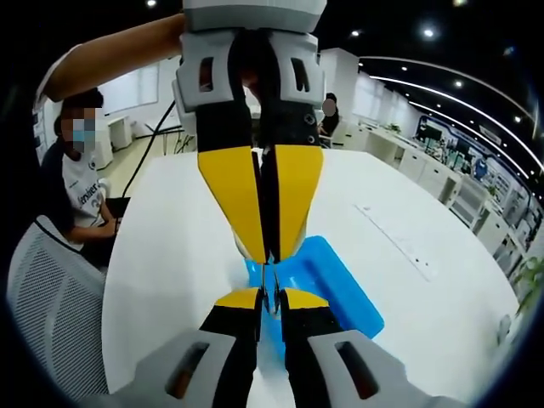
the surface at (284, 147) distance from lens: 0.07 meters.
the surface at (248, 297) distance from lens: 0.09 meters.
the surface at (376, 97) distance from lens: 3.93 meters.
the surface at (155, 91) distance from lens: 2.84 meters.
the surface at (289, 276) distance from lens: 0.26 meters.
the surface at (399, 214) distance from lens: 0.44 meters.
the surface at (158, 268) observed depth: 0.23 meters.
